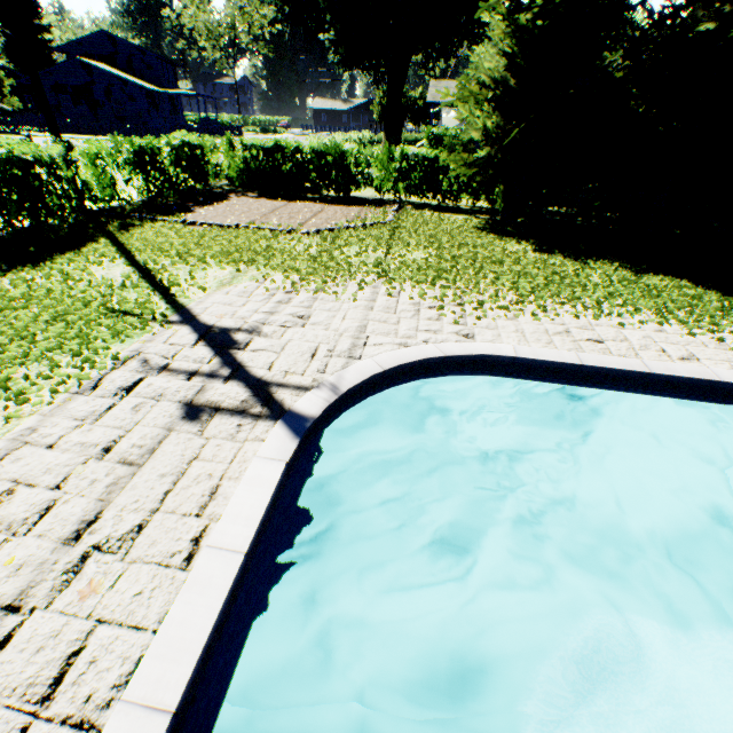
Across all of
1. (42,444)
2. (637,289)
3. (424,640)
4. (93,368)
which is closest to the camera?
(42,444)

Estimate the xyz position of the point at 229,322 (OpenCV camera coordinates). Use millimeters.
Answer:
(-2029, -654, 5434)

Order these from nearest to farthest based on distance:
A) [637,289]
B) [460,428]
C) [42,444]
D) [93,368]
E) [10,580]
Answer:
[10,580] < [42,444] < [93,368] < [460,428] < [637,289]

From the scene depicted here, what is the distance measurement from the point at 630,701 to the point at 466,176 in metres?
11.2

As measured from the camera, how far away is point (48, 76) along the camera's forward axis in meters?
37.9

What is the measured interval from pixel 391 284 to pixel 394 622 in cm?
538

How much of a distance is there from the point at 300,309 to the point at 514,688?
224 inches

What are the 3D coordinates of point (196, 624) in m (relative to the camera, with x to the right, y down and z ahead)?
(-1.01, 1.53, 2.18)

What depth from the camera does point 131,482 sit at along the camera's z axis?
3031 mm

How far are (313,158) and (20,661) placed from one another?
49.0 feet

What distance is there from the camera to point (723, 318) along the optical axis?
6238 mm

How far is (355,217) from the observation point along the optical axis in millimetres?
11742

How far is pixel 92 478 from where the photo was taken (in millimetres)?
3053

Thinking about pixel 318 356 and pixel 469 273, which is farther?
pixel 469 273

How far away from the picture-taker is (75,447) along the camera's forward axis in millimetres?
3320

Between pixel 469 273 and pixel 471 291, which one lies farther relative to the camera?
pixel 469 273

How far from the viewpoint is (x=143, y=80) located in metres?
46.4

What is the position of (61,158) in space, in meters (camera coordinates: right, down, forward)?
(-7.93, -5.40, 9.52)

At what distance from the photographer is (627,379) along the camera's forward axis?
4.89m

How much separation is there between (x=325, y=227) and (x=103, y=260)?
548 centimetres

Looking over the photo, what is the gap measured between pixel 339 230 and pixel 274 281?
4.04 m

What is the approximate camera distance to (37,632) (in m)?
2.14

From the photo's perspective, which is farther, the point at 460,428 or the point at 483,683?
the point at 460,428
